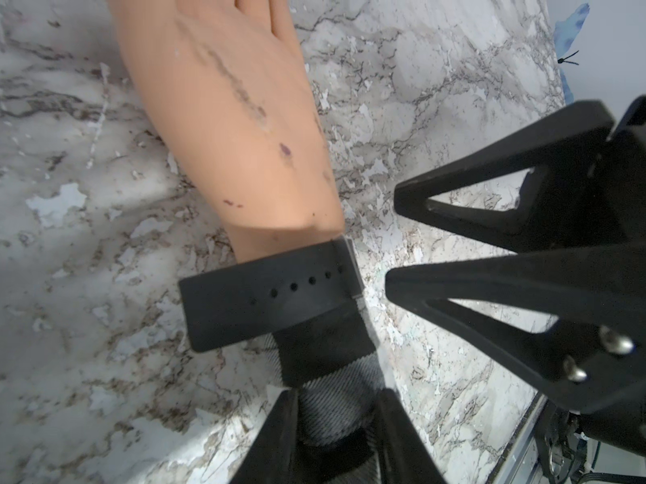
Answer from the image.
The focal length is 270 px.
The spot at pixel [222, 231] sits 0.128 meters from the camera.
The spot at pixel [35, 210] lies at roughly 0.096 meters from the camera.
The range from the camera to the spot at pixel [40, 437] is 0.091 meters.
Between the spot at pixel [530, 41] and the spot at pixel [13, 25], the one that lies farther from the camera is the spot at pixel [530, 41].
